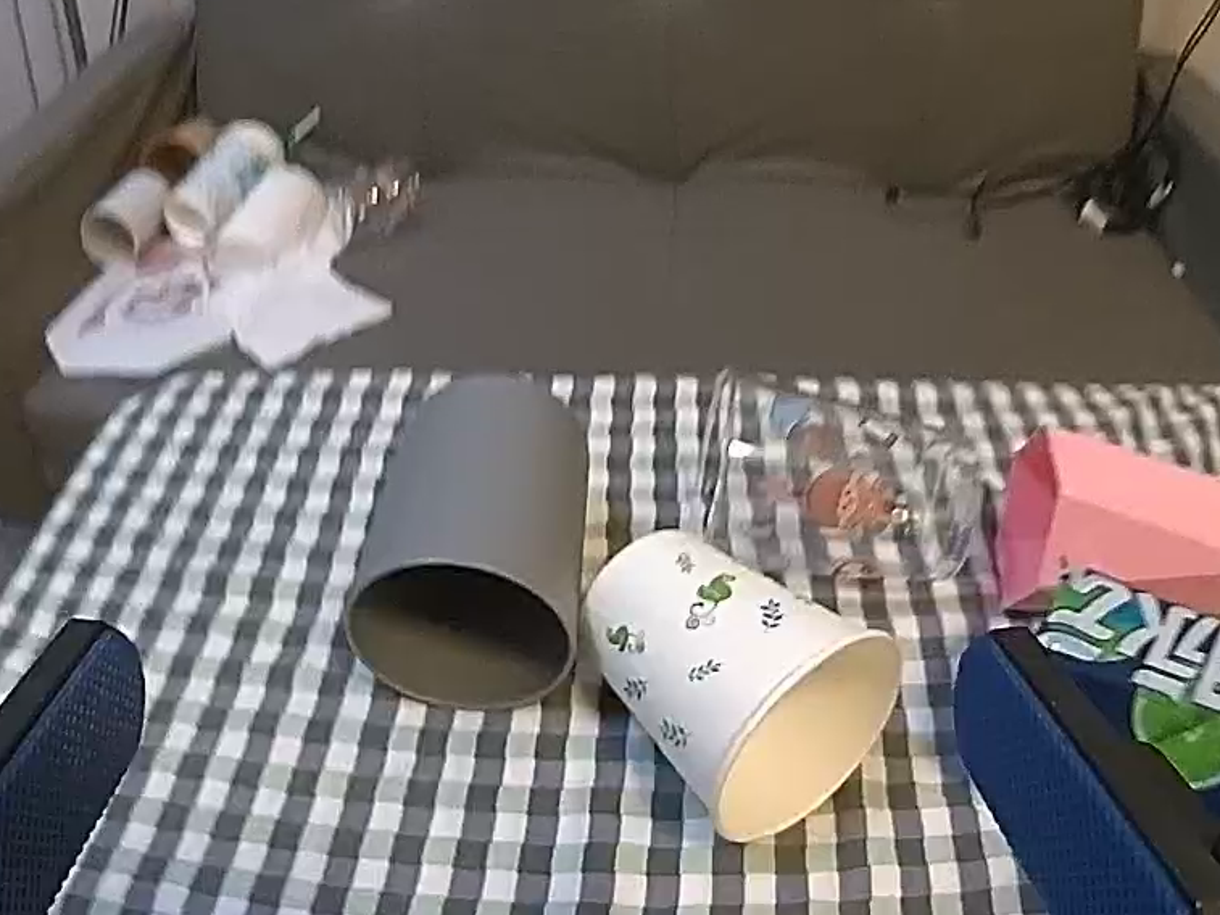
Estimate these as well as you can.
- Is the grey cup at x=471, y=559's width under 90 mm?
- Yep.
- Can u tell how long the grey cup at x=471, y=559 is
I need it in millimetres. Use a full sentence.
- Measured end to end, the grey cup at x=471, y=559 is approximately 114 mm.
